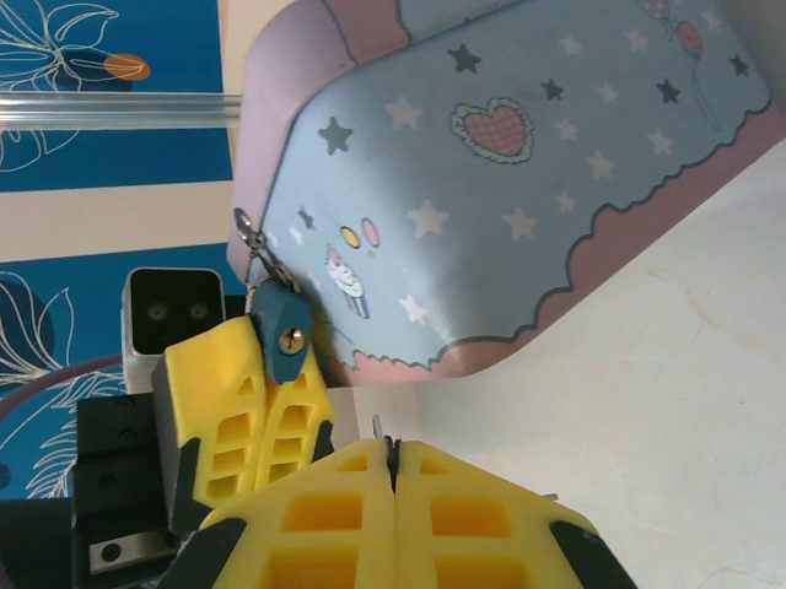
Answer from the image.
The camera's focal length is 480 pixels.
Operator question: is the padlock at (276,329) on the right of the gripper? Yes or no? no
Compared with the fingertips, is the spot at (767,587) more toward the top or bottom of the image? bottom
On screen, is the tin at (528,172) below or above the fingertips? above
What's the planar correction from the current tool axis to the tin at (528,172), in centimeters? 2.5 centimeters to the right and 5.2 centimeters up
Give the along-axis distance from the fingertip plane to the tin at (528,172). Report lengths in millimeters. 25 millimeters
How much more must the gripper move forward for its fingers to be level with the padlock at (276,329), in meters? 0.049 meters
